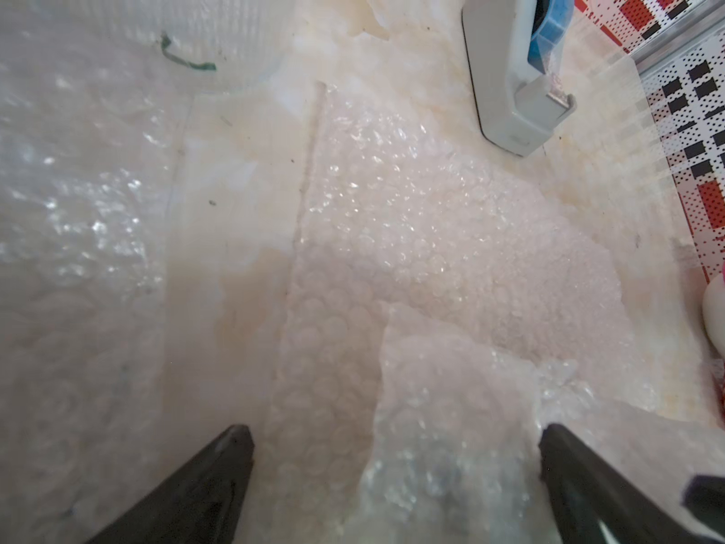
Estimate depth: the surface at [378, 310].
133 mm
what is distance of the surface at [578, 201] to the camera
250 mm
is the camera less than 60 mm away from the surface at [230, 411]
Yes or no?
no
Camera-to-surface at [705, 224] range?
431 mm
